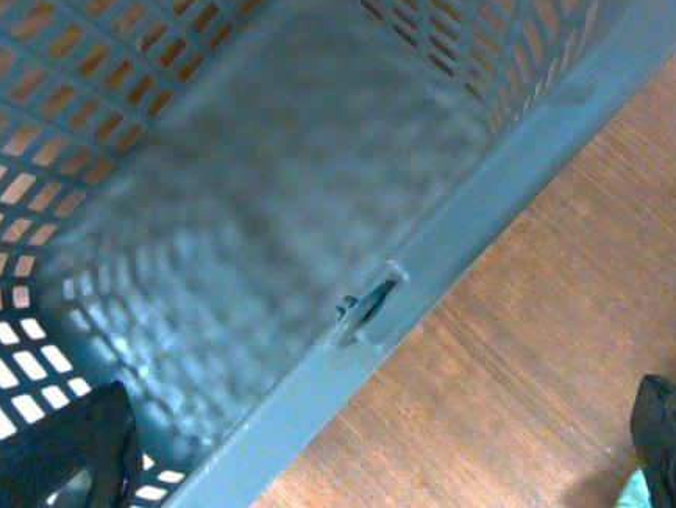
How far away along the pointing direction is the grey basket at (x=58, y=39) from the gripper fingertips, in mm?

Only counting the approach direction, the grey basket is forward of the fingertip plane by 241 millimetres.

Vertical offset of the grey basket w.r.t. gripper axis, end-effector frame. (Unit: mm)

From the hand camera's perspective, the grey basket is offset from the gripper centerline by 42 millimetres up.

